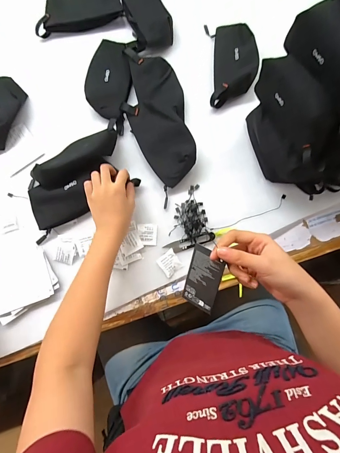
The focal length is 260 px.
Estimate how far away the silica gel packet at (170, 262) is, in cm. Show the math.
Edge pixels: (162, 254), (176, 272)
Real size ≈ 4.3 cm
Size in pixels = sqrt((176 - 162)^2 + (272 - 254)^2) = 23 px
Depth = focal length * real size / size in pixels = 260 * 4.3 / 23 = 48.6 cm
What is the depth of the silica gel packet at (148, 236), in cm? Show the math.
Edge pixels: (147, 223), (147, 246)
Real size ≈ 4.4 cm
Size in pixels = 246 - 223 = 23 px
Depth = focal length * real size / size in pixels = 260 * 4.4 / 23 = 49.7 cm
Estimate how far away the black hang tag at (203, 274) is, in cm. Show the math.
Edge pixels: (210, 250), (194, 305)
Real size ≈ 7.9 cm
Size in pixels = sqrt((210 - 194)^2 + (305 - 250)^2) = 57 px
Depth = focal length * real size / size in pixels = 260 * 7.9 / 57 = 36.0 cm
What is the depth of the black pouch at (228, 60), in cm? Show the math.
Edge pixels: (229, 24), (235, 98)
Real size ≈ 16.6 cm
Size in pixels = sqrt((235 - 229)^2 + (98 - 24)^2) = 74 px
Depth = focal length * real size / size in pixels = 260 * 16.6 / 74 = 58.3 cm
